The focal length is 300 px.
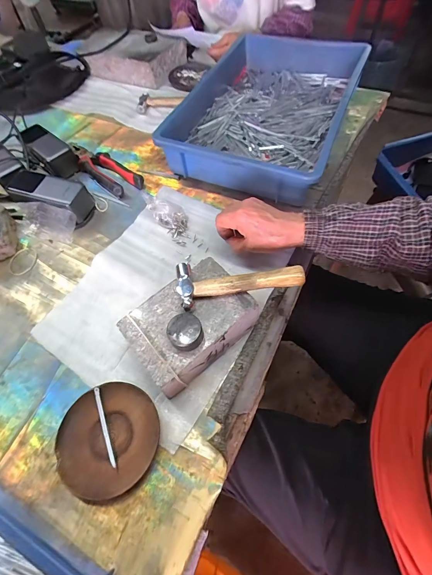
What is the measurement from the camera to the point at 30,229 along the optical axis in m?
0.523

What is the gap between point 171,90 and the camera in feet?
2.469

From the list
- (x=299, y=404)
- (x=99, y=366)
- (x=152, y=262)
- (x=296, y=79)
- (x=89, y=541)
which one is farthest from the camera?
(x=299, y=404)

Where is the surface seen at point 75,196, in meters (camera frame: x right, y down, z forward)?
(-0.231, -0.150, 0.492)

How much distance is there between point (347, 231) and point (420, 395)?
19.7cm

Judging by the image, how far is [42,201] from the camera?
49.7 centimetres

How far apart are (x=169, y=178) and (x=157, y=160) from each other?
7.8 centimetres

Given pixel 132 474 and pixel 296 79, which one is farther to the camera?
pixel 296 79

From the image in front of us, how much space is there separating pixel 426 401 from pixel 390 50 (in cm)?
168.7

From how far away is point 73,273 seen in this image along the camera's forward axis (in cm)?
47.4

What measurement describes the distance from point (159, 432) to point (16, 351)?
0.238 m

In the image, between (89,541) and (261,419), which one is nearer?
(89,541)

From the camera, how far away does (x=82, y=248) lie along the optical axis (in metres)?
0.500

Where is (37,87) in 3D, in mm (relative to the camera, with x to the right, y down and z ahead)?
(-432, -483, 725)

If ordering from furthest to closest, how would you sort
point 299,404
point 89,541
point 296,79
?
point 299,404 > point 296,79 > point 89,541

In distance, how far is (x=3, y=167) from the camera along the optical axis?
554mm

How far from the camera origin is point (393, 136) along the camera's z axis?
143.5 centimetres

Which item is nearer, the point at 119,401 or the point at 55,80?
the point at 119,401

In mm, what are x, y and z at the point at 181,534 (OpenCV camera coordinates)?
(-35, 247, 300)

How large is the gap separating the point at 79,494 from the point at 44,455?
0.070 m

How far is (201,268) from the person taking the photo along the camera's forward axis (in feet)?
1.282

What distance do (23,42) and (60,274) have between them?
0.843 meters

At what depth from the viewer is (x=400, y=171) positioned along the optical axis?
2.286 feet
